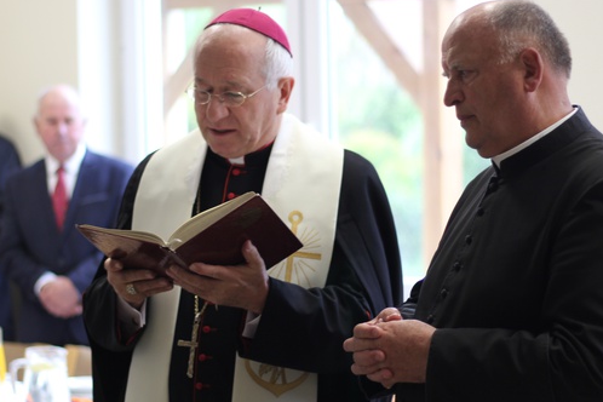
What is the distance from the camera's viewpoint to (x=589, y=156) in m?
2.08

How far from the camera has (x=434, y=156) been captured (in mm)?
5743

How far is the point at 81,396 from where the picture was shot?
4084 mm

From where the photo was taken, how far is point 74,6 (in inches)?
250

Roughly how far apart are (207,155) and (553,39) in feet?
3.57

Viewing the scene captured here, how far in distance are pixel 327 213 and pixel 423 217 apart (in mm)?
3064

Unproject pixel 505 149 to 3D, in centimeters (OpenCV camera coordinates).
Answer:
(39, -10, 220)

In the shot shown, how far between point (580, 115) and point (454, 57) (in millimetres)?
265

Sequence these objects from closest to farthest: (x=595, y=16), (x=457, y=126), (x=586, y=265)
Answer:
(x=586, y=265)
(x=595, y=16)
(x=457, y=126)

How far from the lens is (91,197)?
19.2 ft

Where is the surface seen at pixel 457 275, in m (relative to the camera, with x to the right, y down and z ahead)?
(0.31, 0.15, 2.23)

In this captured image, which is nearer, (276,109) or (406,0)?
(276,109)

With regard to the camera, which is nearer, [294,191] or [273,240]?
[273,240]

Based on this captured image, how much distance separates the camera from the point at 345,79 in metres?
5.97

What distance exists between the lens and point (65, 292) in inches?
220

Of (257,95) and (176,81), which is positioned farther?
(176,81)

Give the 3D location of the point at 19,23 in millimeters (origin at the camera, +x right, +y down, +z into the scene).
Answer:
(-1654, -1043, 6558)

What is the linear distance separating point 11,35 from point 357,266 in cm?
446

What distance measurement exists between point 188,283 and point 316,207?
1.77ft

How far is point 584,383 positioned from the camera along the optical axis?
191 centimetres

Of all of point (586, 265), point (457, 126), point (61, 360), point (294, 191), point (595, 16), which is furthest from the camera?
point (457, 126)

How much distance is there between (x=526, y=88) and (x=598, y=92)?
2632 millimetres

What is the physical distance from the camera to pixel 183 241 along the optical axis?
2.29 m
